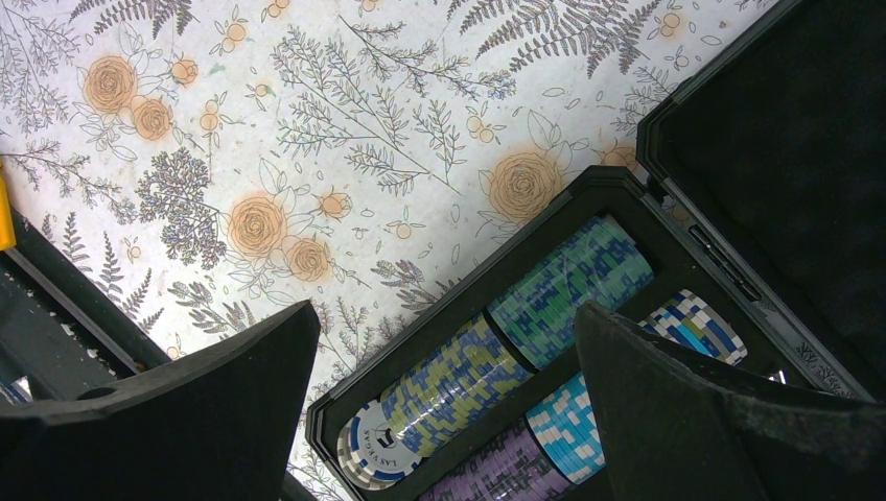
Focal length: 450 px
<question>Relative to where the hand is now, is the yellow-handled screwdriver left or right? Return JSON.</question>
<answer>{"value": "left"}</answer>
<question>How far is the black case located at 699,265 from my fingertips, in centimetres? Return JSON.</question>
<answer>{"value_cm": 12.8}</answer>
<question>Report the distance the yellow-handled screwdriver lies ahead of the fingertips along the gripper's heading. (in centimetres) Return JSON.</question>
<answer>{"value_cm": 12.4}</answer>
